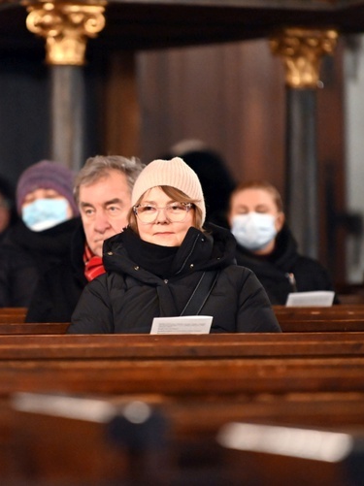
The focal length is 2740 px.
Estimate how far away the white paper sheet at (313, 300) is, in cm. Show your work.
Edges: (286, 298), (334, 298)
Real size ≈ 24.4 cm
Size in pixels = 334 − 286 = 48 px
Depth = focal length × real size / size in pixels = 2740 × 24.4 / 48 = 1392.8 cm
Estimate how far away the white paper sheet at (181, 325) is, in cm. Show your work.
Edges: (151, 325), (211, 325)
Real size ≈ 22.2 cm
Size in pixels = 211 − 151 = 60 px
Depth = focal length × real size / size in pixels = 2740 × 22.2 / 60 = 1013.8 cm
